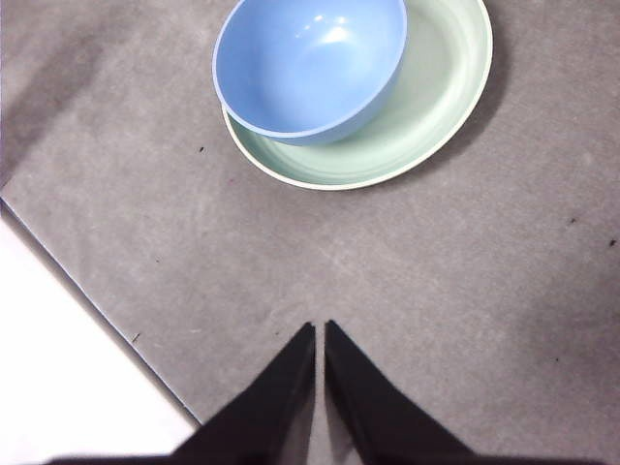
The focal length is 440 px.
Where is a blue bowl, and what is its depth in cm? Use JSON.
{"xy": [306, 68], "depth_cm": 35.0}
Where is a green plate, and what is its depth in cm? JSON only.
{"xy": [447, 62], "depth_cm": 32.2}
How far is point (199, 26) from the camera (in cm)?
40.8
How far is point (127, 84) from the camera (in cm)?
41.3
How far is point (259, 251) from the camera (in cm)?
32.7
